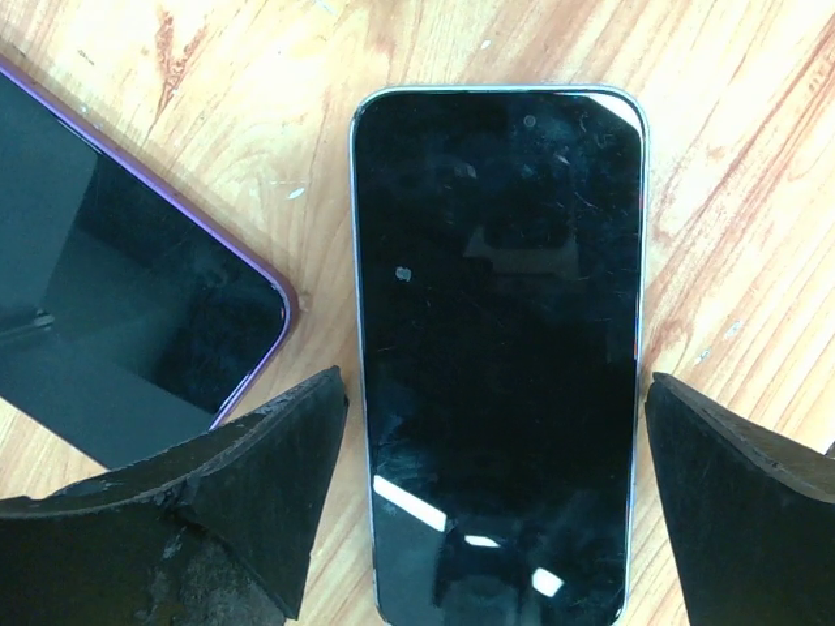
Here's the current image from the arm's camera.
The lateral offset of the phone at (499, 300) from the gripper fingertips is 0.001 m right.
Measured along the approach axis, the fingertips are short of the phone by 0.012 m.
